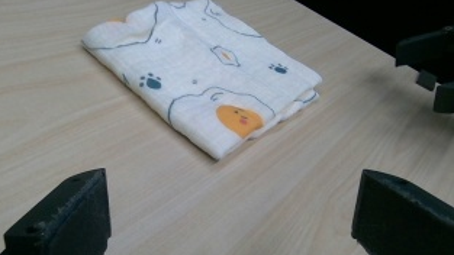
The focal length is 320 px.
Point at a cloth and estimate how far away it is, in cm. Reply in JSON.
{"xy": [205, 70], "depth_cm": 23.9}
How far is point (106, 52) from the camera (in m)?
0.224
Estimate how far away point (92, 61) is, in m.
0.231
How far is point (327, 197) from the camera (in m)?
0.200
